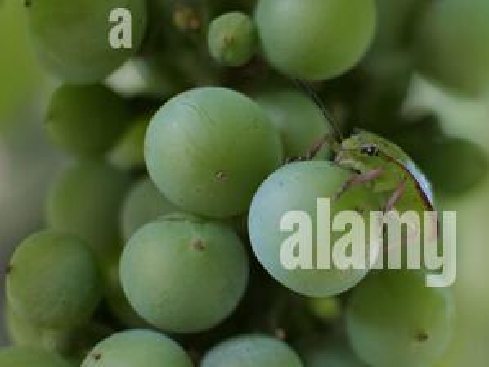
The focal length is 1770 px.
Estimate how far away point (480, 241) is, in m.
0.233
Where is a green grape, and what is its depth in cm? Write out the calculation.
Position in the image: (211, 151)
Opposite edges: (146, 156), (280, 144)
Apparent size = √((280 − 146)² + (156 − 144)²) = 135 px
Actual size ≈ 1.3 cm
Depth = focal length × actual size ÷ apparent size = 1770 × 1.3 ÷ 135 = 17.0 cm
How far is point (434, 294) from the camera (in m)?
0.183
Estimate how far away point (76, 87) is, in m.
0.188
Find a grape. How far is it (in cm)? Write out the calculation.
Position in the image: (305, 199)
Opposite edges: (300, 163), (311, 295)
Apparent size = √((311 − 300)² + (295 − 163)²) = 132 px
Actual size ≈ 1.2 cm
Depth = focal length × actual size ÷ apparent size = 1770 × 1.2 ÷ 132 = 16.1 cm
